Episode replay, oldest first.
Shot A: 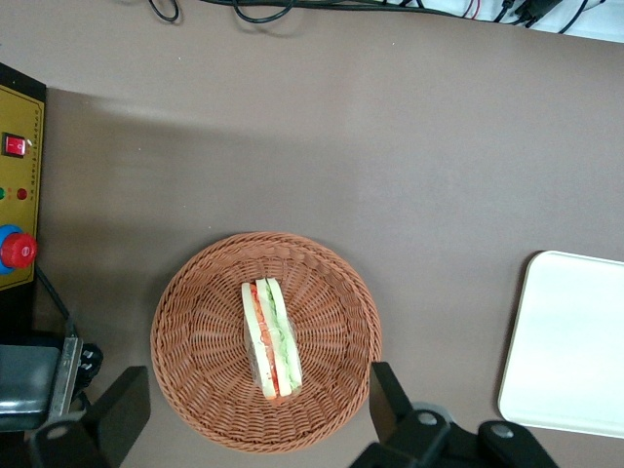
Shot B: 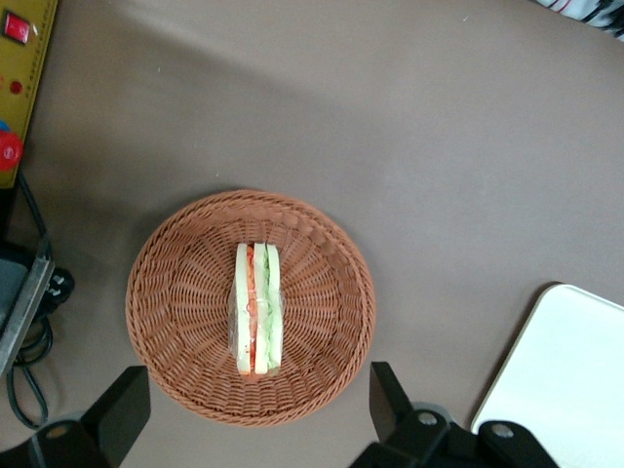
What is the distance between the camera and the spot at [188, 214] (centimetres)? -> 42.2
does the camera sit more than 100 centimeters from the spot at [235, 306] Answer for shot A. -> No
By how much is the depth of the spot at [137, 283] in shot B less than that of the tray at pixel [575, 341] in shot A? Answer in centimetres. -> 12.8
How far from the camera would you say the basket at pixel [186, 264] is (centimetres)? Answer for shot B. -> 47.4
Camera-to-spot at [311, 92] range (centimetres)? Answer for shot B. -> 45.8
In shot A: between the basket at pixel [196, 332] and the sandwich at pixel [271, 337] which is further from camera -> basket
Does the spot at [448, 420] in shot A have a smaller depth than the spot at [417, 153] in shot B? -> Yes
